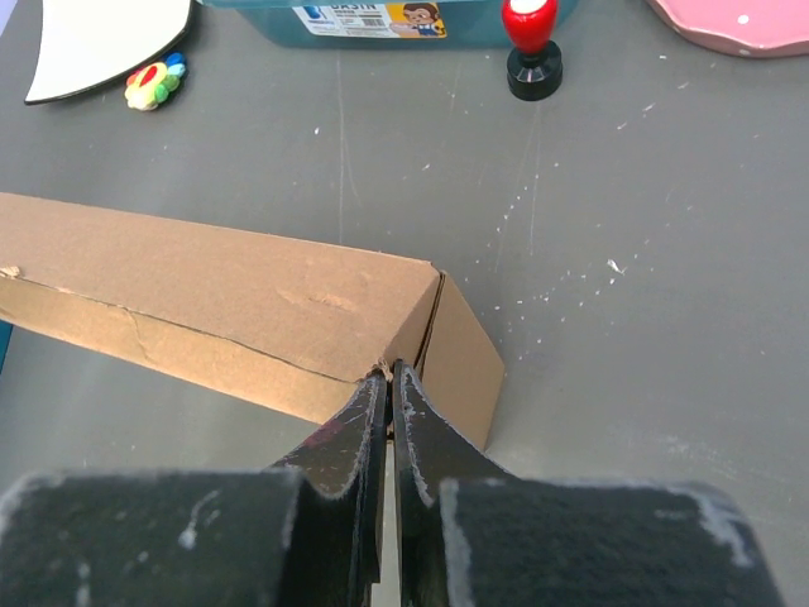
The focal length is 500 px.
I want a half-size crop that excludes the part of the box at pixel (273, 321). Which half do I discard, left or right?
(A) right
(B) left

(B) left

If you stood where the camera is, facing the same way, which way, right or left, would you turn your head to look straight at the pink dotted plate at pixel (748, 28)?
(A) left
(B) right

(B) right

